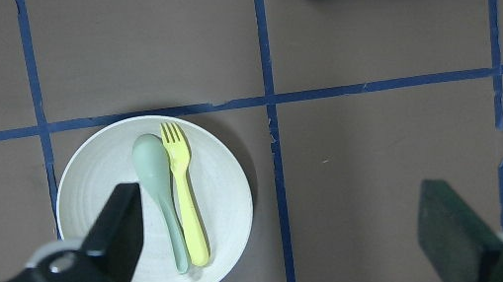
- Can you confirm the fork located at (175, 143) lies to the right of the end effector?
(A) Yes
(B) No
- B
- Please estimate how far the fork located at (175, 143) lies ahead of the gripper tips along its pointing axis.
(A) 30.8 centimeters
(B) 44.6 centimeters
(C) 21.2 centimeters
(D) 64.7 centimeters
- A
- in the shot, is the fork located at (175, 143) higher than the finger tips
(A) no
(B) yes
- B
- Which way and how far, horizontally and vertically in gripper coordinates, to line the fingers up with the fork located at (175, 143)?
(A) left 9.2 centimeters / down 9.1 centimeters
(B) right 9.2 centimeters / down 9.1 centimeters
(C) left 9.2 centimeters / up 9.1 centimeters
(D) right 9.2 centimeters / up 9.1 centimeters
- A
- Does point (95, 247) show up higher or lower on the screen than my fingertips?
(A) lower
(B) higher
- A
